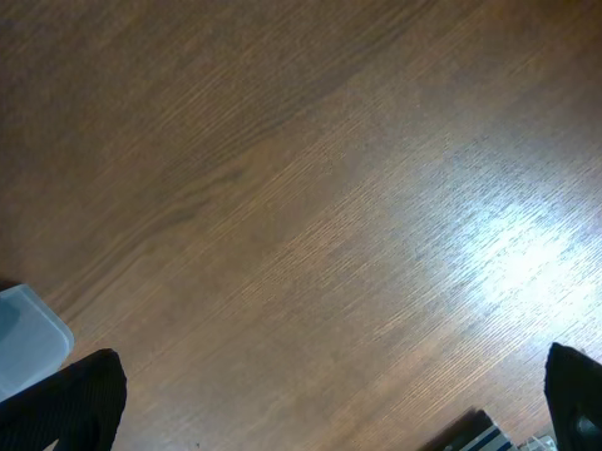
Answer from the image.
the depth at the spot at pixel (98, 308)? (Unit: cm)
The camera is 34.8 cm from the spot at pixel (98, 308).
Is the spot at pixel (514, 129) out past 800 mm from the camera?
No.
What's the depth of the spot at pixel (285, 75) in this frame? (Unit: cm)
31.7 cm, roughly.
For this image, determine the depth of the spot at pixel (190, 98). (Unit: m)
0.318 m or so.
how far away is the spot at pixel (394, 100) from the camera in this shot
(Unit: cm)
I'd say 32.3 cm.
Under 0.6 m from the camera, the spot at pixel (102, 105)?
Yes.
